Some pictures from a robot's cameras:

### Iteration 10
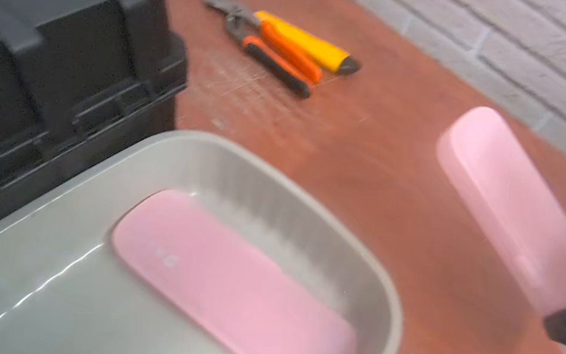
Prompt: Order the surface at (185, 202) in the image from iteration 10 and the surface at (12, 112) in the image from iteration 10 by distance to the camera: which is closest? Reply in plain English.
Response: Looks like the surface at (12, 112) in the image from iteration 10.

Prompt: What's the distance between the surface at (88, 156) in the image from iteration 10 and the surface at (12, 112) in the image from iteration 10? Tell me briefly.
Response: approx 2.2 inches


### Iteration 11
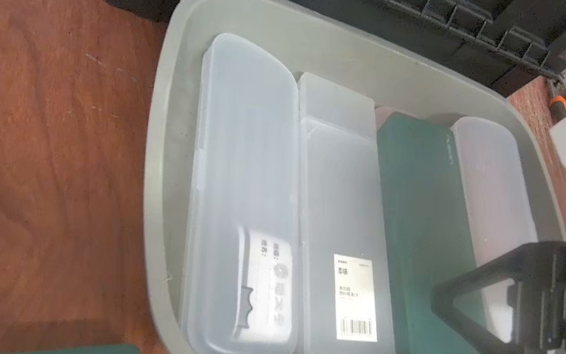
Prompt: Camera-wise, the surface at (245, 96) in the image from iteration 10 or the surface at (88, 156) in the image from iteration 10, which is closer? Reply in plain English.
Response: The surface at (88, 156) in the image from iteration 10, by the look of it.

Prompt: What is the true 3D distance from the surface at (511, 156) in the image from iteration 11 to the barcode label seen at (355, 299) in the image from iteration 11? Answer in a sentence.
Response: I get 8.9 inches.

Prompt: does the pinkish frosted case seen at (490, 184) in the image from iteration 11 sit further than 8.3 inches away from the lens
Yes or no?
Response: Yes.

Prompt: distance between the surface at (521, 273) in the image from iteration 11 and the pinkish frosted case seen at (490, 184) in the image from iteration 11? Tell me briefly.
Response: roughly 5.9 inches

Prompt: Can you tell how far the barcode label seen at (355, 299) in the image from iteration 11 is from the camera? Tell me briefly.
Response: Looks like 10.4 inches.

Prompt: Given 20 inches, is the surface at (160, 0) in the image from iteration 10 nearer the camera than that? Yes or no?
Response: Yes.

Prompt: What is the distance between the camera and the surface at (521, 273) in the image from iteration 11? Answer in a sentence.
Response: It's 8.1 inches away.

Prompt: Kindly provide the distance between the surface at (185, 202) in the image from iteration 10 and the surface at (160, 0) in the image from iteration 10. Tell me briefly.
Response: Around 5.6 inches.

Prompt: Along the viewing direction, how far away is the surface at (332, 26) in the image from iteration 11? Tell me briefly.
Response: 12.7 inches.

